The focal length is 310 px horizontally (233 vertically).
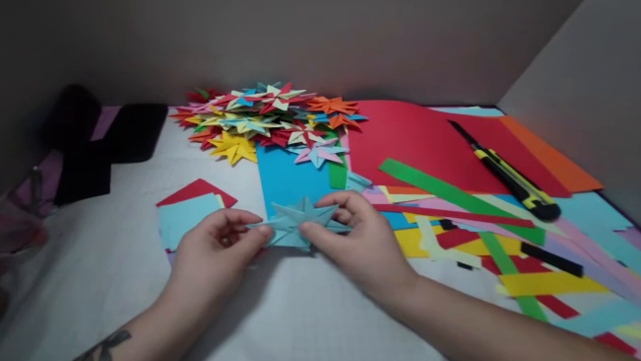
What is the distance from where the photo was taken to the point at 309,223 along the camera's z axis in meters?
0.335

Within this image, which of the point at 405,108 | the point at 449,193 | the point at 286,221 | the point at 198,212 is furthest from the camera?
the point at 405,108

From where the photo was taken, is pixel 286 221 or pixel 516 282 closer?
pixel 286 221

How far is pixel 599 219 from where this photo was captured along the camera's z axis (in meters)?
0.473

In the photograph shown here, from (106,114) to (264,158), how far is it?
0.315m

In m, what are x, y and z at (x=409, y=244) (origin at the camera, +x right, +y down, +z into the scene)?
(0.097, 0.090, 0.405)

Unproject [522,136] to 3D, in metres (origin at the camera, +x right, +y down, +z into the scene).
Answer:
(0.341, -0.104, 0.566)

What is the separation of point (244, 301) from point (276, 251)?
0.214ft

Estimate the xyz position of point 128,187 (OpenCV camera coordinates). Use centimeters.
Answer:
(-25.2, 1.3, 39.8)

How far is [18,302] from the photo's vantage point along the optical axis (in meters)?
0.310

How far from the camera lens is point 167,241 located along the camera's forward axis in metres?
0.359

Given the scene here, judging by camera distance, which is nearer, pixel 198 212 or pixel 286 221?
pixel 286 221

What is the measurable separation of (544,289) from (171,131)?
0.536 metres

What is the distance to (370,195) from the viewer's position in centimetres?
43.5

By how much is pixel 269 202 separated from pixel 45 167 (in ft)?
1.072

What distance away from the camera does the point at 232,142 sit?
0.453 metres

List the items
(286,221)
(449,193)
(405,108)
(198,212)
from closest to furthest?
(286,221) < (198,212) < (449,193) < (405,108)

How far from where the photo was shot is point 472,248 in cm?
41.4

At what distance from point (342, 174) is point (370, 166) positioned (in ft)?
0.149

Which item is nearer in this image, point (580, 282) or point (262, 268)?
point (262, 268)

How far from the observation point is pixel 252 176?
1.438 ft

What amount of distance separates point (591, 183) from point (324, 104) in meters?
0.403

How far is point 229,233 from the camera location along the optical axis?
345mm
